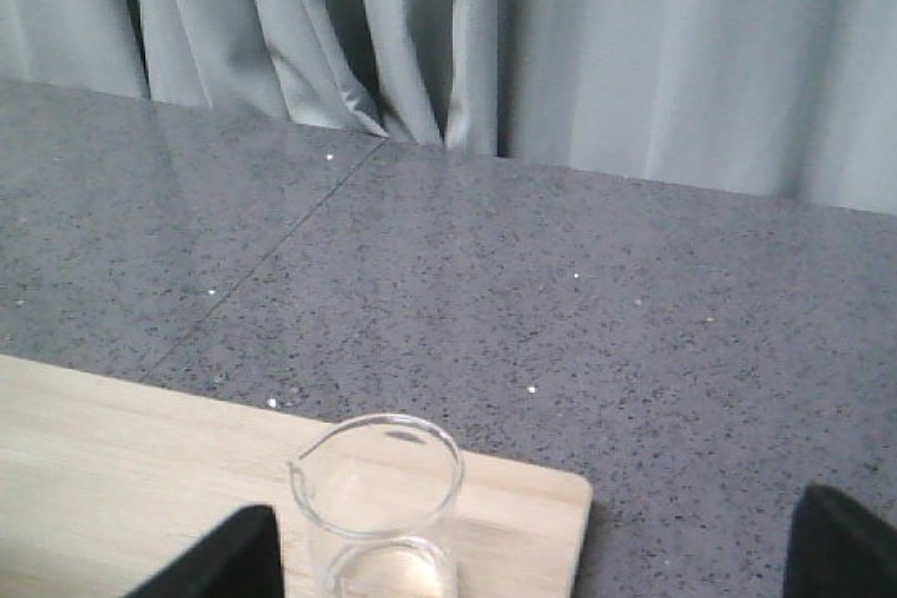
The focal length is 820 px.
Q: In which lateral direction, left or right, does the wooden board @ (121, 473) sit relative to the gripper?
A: Left, I think.
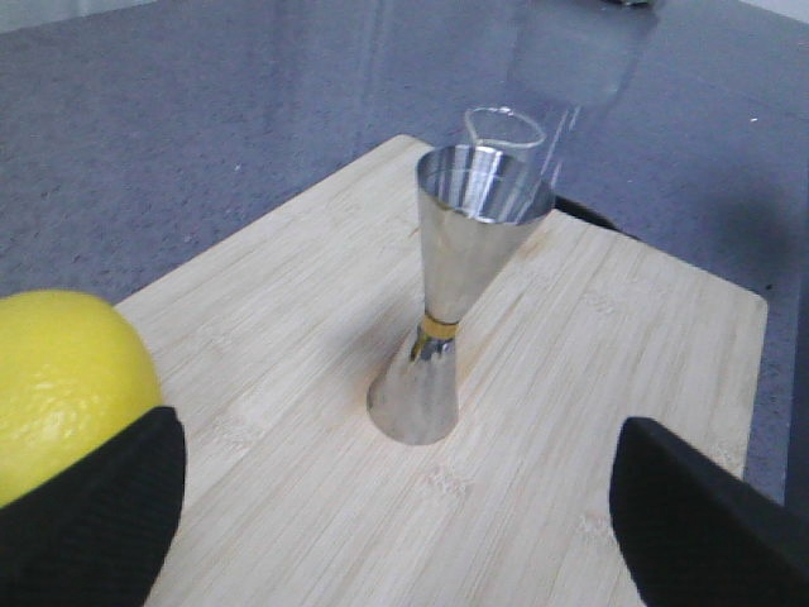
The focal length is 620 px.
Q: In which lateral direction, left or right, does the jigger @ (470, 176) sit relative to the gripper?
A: Right, I think.
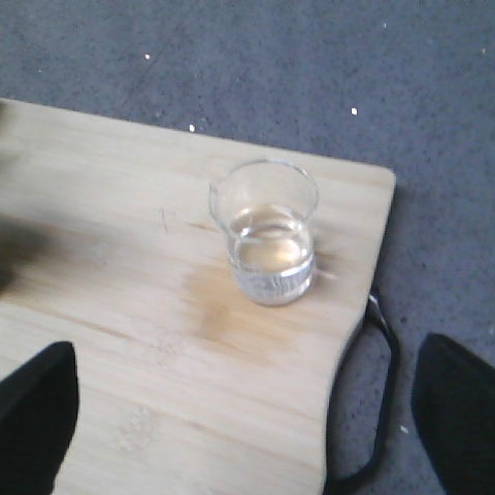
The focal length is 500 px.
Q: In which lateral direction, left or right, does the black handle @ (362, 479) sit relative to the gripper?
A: Right, I think.
